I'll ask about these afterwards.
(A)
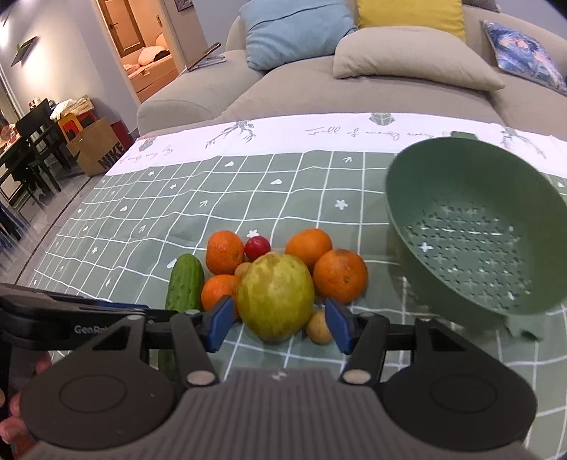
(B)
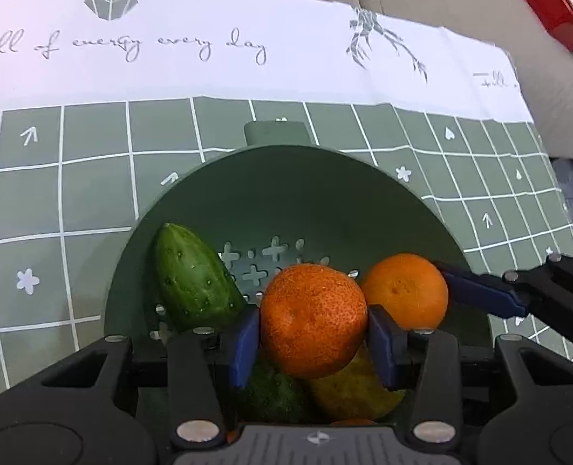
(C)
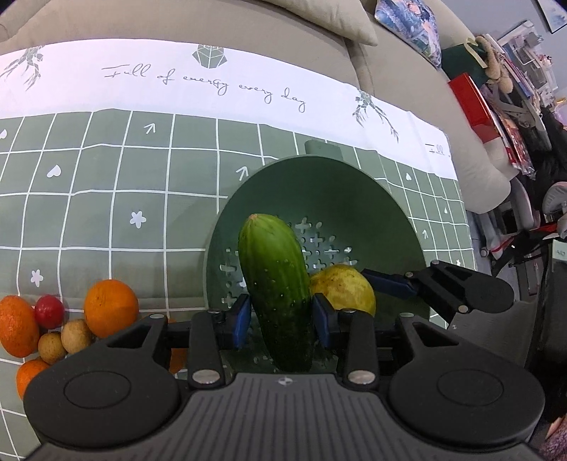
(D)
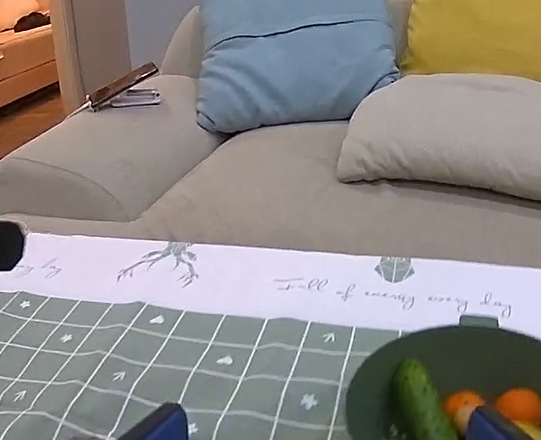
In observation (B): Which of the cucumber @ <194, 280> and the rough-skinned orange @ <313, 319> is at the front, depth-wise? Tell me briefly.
Going with the rough-skinned orange.

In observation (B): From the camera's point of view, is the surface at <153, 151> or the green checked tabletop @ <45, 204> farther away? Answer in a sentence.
That would be the surface at <153, 151>.

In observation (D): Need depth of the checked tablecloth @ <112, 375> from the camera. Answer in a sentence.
It's roughly 521 millimetres from the lens.

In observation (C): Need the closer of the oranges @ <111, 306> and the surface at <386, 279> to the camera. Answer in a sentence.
The oranges @ <111, 306> are in front.

